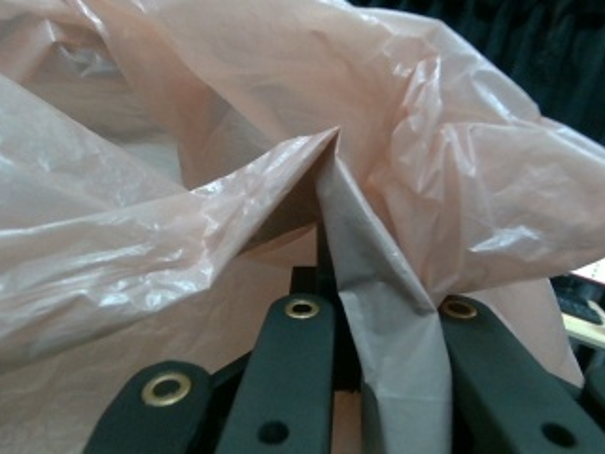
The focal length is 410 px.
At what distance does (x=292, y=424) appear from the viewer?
51 mm

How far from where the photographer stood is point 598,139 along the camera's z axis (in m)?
1.692

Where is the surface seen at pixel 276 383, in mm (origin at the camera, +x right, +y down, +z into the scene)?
(-4, 22, 59)

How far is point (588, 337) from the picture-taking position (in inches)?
47.67

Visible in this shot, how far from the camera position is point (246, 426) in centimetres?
5.1

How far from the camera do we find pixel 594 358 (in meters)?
1.621

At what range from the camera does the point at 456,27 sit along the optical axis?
74.81 inches

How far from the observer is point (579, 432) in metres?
0.046

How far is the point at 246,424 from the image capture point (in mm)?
51

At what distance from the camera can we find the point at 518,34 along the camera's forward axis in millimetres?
1820
